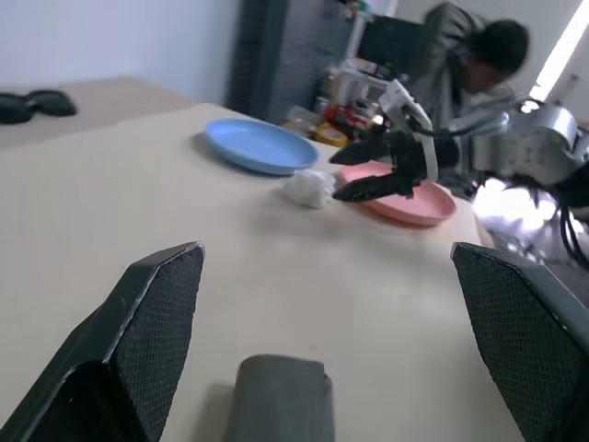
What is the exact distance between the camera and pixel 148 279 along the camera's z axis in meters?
0.071

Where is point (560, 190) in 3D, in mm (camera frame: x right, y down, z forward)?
(288, -37, 389)

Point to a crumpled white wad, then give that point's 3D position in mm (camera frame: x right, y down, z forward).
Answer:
[310,188], at (20, -47, 483)

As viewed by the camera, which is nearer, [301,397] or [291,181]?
[301,397]

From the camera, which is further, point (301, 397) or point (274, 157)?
point (274, 157)

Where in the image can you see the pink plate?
(405, 201)

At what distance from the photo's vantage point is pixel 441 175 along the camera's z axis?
40.8 cm

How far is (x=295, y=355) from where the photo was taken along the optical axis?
0.881 ft

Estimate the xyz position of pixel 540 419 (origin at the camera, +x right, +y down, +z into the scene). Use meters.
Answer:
(0.045, 0.036, 0.066)

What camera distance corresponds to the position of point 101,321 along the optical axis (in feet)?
0.202

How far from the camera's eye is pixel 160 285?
74mm

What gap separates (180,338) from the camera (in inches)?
3.29

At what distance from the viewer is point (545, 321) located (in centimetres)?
6.5

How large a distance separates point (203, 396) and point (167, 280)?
0.174 meters

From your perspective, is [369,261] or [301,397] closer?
[301,397]

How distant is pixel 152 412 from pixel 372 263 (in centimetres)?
35.9

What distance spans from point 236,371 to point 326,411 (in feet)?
0.222

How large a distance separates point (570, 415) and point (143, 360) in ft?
0.244

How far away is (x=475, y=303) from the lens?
0.091 m
